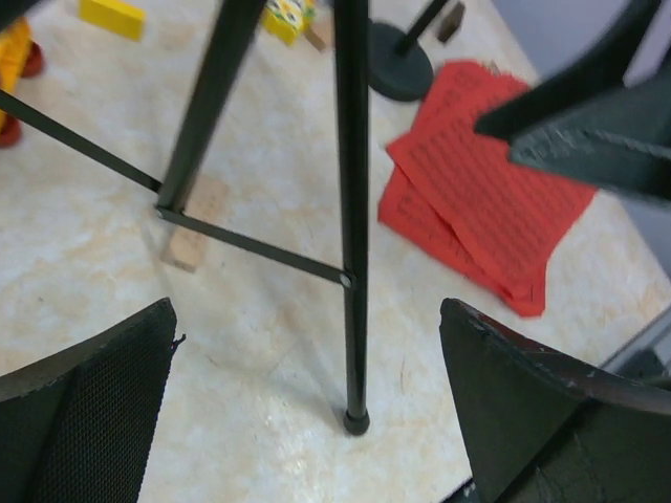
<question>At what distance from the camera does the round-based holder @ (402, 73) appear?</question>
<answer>0.509 m.</answer>
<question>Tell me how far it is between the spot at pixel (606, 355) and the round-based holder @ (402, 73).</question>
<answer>0.385 m.</answer>
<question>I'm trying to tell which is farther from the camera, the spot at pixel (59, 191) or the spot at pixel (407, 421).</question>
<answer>The spot at pixel (407, 421).</answer>
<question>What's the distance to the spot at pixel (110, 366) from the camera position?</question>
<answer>0.097 m.</answer>
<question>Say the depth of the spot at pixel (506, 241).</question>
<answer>0.505 m.</answer>
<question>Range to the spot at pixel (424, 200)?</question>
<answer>0.470 m.</answer>
